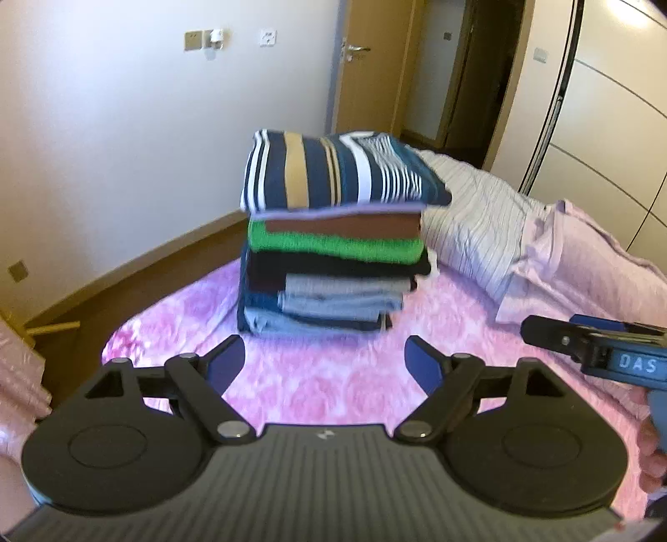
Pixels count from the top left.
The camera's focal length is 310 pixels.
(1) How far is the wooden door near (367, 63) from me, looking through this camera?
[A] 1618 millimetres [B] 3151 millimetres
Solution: A
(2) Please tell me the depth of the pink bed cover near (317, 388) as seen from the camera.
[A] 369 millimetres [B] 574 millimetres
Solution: B
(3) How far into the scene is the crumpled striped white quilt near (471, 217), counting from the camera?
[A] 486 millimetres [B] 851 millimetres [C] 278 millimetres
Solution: B
